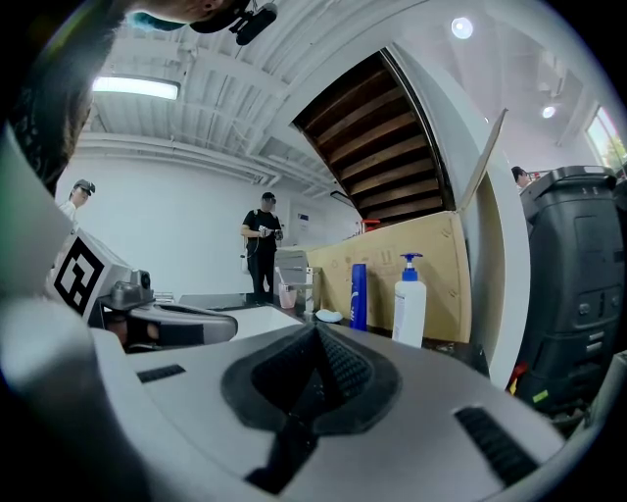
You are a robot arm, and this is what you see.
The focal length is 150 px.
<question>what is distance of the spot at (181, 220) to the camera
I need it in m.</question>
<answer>1.833 m.</answer>
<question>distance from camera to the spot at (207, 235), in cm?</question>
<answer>206.8 cm.</answer>
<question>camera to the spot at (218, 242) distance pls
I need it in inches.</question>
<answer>85.5 in.</answer>
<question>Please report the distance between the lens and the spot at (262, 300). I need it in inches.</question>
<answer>27.5 in.</answer>
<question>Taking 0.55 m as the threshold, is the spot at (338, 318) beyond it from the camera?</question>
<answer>No.</answer>
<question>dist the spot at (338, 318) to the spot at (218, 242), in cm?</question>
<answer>242.0 cm.</answer>
